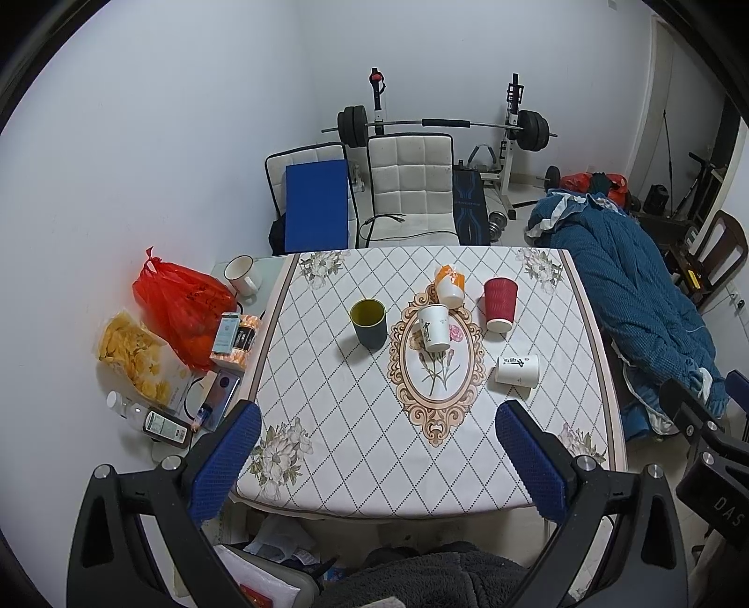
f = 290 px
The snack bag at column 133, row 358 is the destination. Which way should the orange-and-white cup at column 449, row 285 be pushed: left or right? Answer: left
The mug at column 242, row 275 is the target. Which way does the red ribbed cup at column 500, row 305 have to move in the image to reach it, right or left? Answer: left
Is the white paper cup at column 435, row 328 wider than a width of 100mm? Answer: no
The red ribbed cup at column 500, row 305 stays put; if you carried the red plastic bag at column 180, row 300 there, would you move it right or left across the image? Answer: right
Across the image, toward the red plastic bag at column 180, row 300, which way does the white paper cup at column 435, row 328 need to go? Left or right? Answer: left
